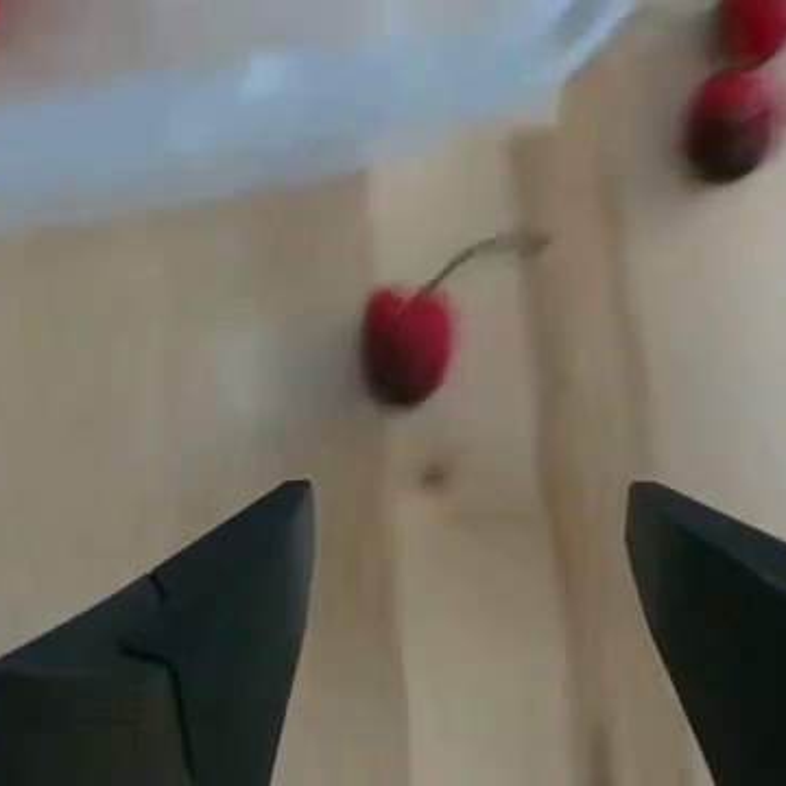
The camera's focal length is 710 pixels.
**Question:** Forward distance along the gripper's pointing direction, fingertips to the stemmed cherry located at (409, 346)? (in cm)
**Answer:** Still 3.9 cm.

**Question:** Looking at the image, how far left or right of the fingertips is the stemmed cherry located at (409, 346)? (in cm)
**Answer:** Best guess: 1.4 cm left.

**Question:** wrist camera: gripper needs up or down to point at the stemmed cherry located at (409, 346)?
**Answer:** In the picture, up.

